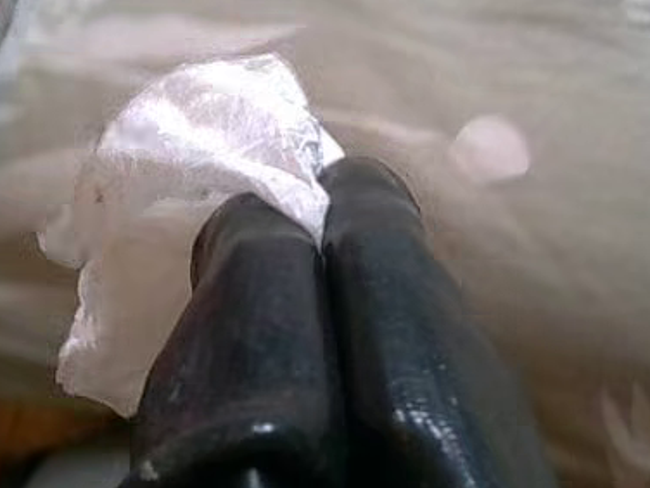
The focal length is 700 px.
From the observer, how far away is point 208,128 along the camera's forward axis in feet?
0.310

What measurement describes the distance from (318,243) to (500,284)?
12.8cm

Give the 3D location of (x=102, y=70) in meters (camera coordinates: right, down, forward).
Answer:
(-0.062, -0.048, 0.192)

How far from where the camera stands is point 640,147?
0.667ft

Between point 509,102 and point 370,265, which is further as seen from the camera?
point 509,102

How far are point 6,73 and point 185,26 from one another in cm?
5.1

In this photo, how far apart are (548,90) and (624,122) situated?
24mm

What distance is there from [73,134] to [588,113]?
0.481 feet

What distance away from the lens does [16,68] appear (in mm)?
188

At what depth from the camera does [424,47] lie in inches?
8.08

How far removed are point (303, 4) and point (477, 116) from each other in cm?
6.0

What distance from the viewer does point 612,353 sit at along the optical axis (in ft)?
0.646

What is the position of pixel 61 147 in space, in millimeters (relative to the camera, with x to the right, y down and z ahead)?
(-74, -27, 190)

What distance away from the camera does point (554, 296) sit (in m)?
0.196

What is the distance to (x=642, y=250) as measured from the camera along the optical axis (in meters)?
0.198

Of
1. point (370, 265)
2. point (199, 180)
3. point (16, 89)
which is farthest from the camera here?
point (16, 89)

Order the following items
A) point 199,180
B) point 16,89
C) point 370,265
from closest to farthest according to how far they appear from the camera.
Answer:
point 370,265 → point 199,180 → point 16,89

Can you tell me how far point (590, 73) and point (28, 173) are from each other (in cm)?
16.4

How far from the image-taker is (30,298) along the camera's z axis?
0.205 meters

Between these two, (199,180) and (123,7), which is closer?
(199,180)

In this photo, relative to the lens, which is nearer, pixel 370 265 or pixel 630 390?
pixel 370 265

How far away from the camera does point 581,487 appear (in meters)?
0.203

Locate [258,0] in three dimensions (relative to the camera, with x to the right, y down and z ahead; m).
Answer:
(-0.020, -0.071, 0.204)
